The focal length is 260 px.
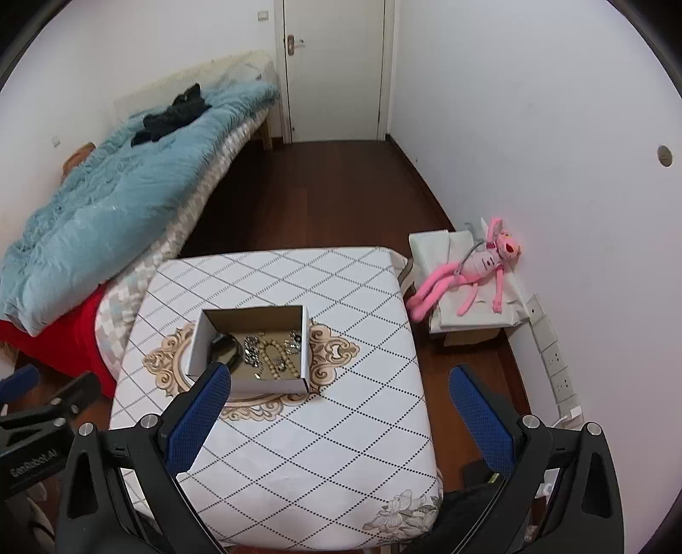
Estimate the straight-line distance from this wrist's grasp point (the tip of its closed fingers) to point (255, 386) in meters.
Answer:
0.273

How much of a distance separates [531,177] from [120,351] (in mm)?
1190

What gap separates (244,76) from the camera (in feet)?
4.602

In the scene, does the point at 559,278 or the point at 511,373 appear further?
the point at 511,373

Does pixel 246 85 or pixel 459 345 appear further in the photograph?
pixel 246 85

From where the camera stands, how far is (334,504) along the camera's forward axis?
10.79 inches

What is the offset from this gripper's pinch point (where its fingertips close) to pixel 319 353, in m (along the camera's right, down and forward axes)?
(-0.033, 0.068, 0.296)

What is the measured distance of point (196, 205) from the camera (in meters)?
0.760

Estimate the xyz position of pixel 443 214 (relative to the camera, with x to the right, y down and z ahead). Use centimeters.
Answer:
(56.6, -40.6, 130.0)

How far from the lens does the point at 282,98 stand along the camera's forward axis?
1746 millimetres

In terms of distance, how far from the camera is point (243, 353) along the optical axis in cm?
41.8

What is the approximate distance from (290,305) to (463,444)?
0.741 m

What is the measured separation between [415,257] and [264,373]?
28.53 inches

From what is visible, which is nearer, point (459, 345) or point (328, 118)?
point (459, 345)

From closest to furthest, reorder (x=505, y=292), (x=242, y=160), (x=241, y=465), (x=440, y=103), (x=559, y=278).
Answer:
(x=241, y=465)
(x=559, y=278)
(x=505, y=292)
(x=440, y=103)
(x=242, y=160)

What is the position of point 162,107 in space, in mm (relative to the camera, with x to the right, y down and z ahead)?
(-1434, -1482, 1371)

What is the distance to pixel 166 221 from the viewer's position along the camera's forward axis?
61.6cm

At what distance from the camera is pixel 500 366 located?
32.92 inches

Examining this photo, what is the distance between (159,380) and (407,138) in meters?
2.002

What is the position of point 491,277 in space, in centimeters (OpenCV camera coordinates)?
(53.8, -4.4, 81.6)

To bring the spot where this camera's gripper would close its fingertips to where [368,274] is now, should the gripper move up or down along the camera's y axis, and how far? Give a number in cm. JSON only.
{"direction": "up", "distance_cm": 6.8}

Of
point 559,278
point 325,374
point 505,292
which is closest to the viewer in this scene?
point 325,374

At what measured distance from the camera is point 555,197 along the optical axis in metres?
0.518

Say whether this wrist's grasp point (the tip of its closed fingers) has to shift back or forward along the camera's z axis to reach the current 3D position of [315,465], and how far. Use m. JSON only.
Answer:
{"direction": "forward", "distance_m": 0.183}

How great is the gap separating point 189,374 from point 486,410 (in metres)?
0.375

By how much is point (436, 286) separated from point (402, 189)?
1010 millimetres

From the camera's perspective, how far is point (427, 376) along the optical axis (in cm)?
83.8
